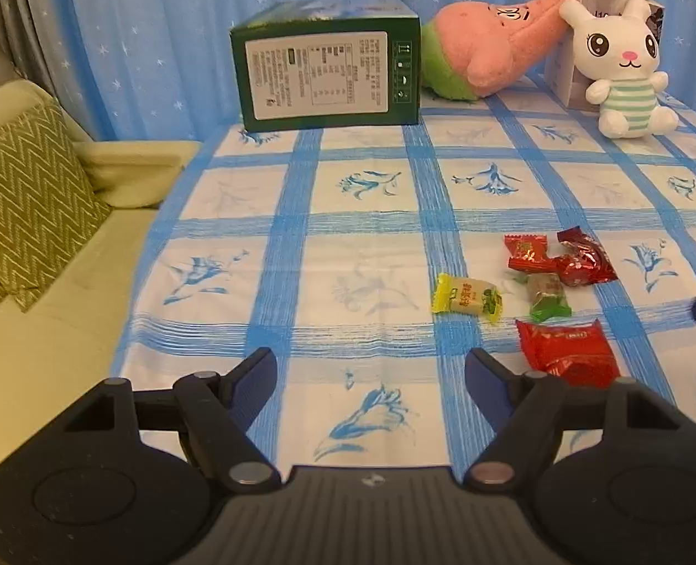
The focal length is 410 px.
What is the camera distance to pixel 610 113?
1.288 ft

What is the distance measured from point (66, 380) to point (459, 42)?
86.5 cm

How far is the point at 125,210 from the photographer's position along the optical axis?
997 millimetres

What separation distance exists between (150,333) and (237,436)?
21.7cm

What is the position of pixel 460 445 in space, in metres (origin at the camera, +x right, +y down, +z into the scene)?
(0.058, 0.087, 0.201)

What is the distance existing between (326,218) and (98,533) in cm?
30.7

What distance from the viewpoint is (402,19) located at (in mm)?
367

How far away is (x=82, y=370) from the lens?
2.169 feet

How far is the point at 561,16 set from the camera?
0.403 meters

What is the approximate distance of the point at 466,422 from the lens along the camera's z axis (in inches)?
8.30

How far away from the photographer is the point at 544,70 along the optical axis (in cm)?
56.7

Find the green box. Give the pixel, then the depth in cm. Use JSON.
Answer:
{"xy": [328, 66], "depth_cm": 40.6}

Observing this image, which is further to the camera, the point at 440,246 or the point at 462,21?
the point at 462,21

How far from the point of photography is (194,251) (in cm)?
31.8

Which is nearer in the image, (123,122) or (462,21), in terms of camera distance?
(462,21)

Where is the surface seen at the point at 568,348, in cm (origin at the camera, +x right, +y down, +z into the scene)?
(12.1, 3.8, 20.5)

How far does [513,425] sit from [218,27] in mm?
979

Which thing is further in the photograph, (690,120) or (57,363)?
(57,363)
